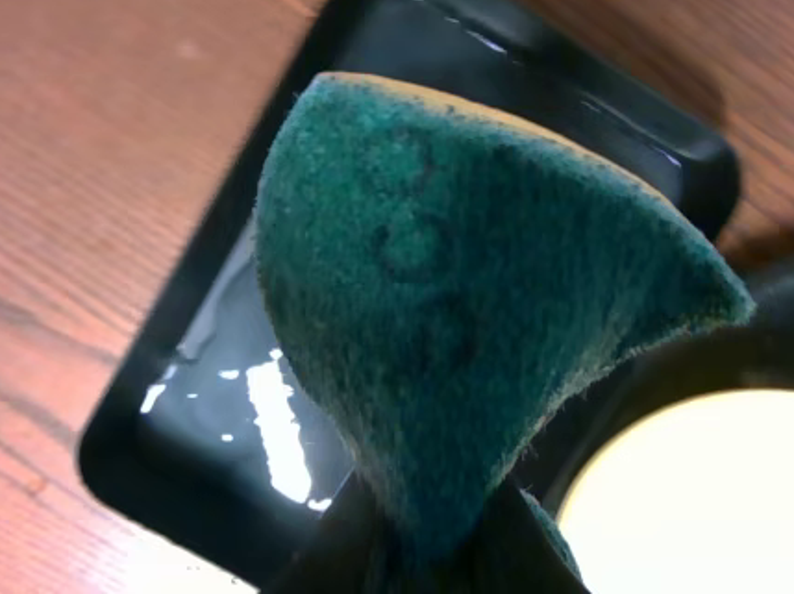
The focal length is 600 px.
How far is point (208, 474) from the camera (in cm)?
29.7
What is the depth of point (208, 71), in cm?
27.8
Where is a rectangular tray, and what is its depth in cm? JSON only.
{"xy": [211, 454], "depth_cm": 29.6}
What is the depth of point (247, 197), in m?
0.271
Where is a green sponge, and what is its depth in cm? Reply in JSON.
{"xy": [483, 263], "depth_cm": 6.8}
